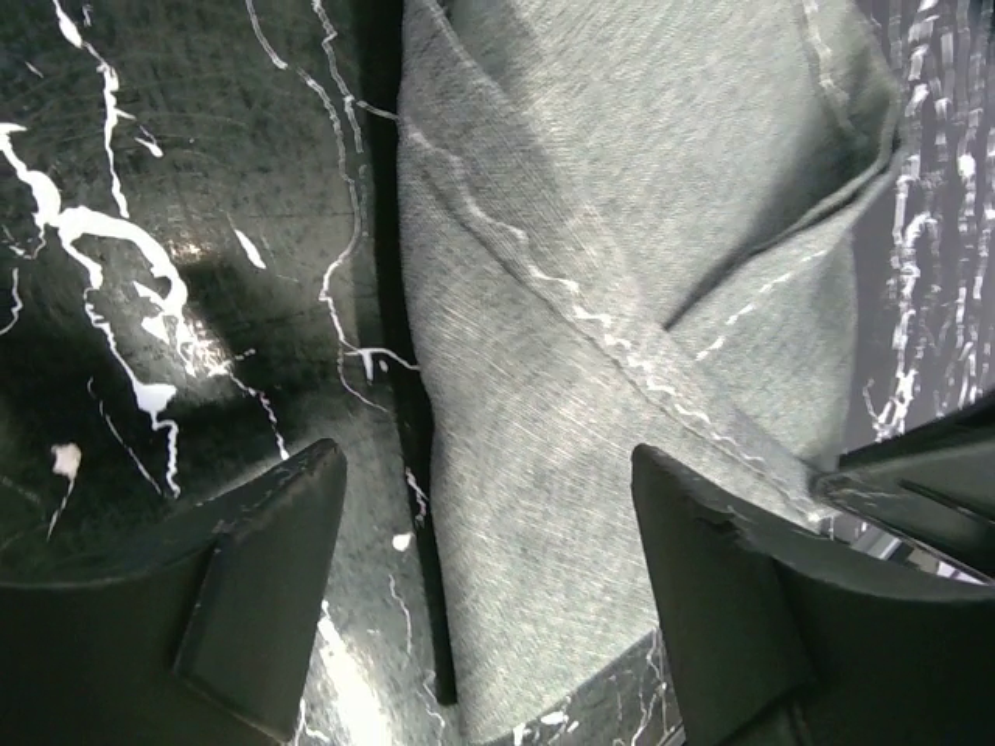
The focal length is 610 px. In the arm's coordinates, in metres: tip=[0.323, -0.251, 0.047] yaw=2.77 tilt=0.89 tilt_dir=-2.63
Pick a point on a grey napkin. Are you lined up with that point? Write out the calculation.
Grey napkin: pixel (641, 177)
Where the gripper would land if lowered straight down: (433, 429)
Offset right in the picture ≈ 0.090 m
Offset up in the picture ≈ 0.074 m
Picture right, in the arm's axes = (cos(yaw), sin(yaw)) = (cos(2.77), sin(2.77)) = (-0.932, 0.363)
Picture up, in the arm's axes = (-sin(yaw), cos(yaw)) = (-0.363, -0.932)
Move = offset right * picture right + offset up * picture up = 0.090 * (-0.932, 0.363) + 0.074 * (-0.363, -0.932) = (-0.111, -0.036) m
New position = tip + move = (0.323, -0.251) + (-0.111, -0.036) = (0.212, -0.287) m
Distance to move = sqrt((-0.111)^2 + (-0.036)^2) = 0.117 m
Lined up (within 0.02 m)? 0.117 >= 0.02, so no
